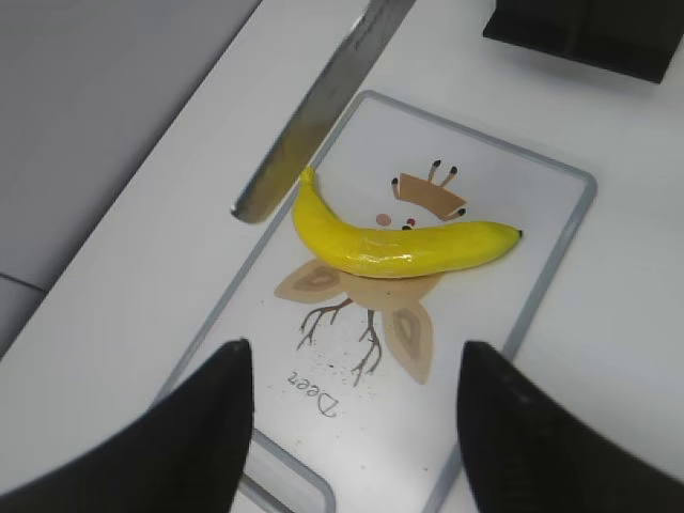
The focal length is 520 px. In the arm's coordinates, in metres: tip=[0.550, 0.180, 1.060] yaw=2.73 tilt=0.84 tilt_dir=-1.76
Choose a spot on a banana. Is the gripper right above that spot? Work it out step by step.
Banana: at (361, 251)
Where the gripper would land: (448, 462)
Offset right in the image ≈ -0.050 m
Offset up in the image ≈ 0.144 m
Image right, in the arm's axes = (cos(yaw), sin(yaw)) = (cos(2.73), sin(2.73)) = (-0.916, 0.400)
Image up, in the arm's axes = (-sin(yaw), cos(yaw)) = (-0.400, -0.916)
Move = offset right × image right + offset up × image up = -0.050 × (-0.916, 0.400) + 0.144 × (-0.400, -0.916) = (-0.012, -0.152) m
Goal = tip + move = (0.550, 0.180) + (-0.012, -0.152) = (0.538, 0.028) m
Length of the move = √((-0.012)² + (-0.152)²) = 0.152 m
Lined up (within 0.02 m)? 0.152 ≥ 0.02, so no
